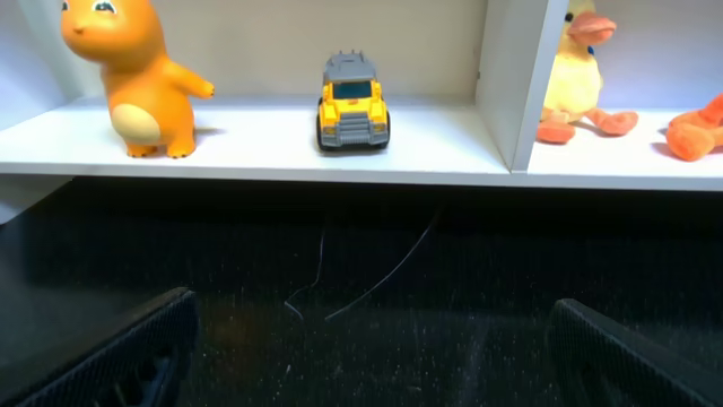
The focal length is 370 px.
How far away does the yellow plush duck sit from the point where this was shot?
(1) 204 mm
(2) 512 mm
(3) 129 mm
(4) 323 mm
4
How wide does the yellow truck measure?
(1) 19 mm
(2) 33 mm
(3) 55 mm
3
